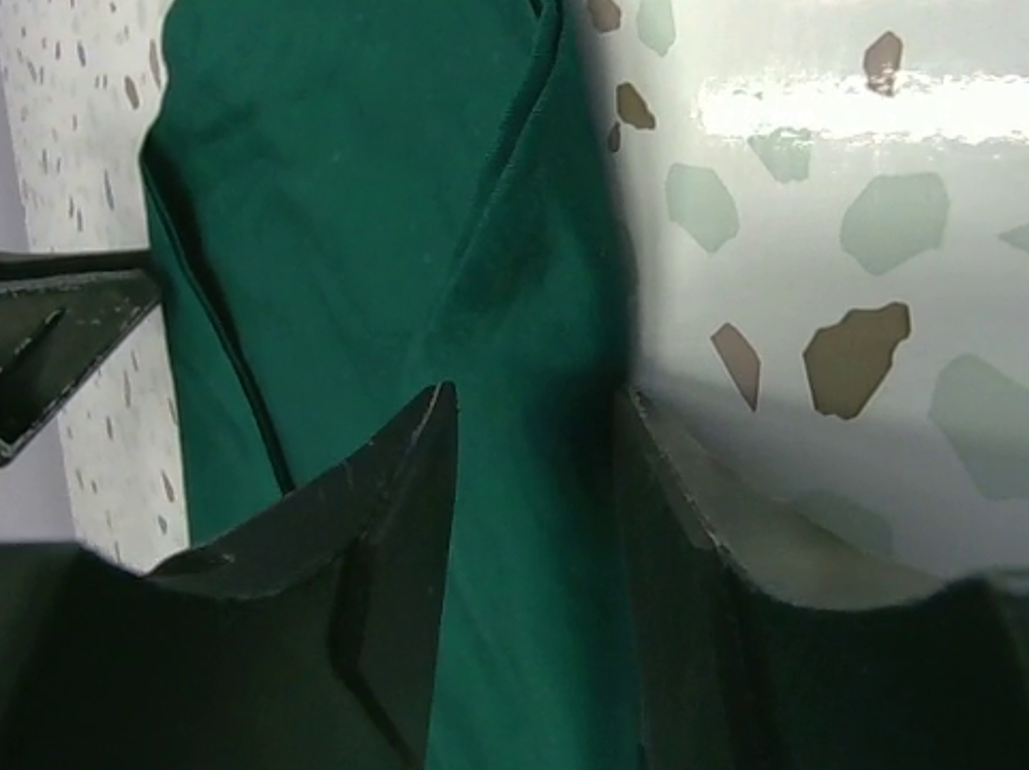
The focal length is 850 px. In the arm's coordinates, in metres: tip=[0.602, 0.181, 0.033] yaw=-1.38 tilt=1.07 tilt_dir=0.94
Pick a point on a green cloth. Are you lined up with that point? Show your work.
Green cloth: pixel (384, 214)
Where the gripper would land if lowered straight down: (546, 400)
Gap right in the image ≈ -0.068 m
Gap up in the image ≈ 0.029 m
Image right, in the arm's axes = (cos(yaw), sin(yaw)) = (cos(-1.38), sin(-1.38)) = (0.190, -0.982)
Image up, in the arm's axes = (-sin(yaw), cos(yaw)) = (0.982, 0.190)
Move = gap right * image right + gap up * image up = -0.068 * (0.190, -0.982) + 0.029 * (0.982, 0.190) = (0.016, 0.072) m
Target = tip + move = (0.602, 0.181) + (0.016, 0.072) = (0.618, 0.253) m
Length of the move = sqrt(0.016^2 + 0.072^2) = 0.074 m
Lined up (within 0.02 m)? 0.074 >= 0.02, so no
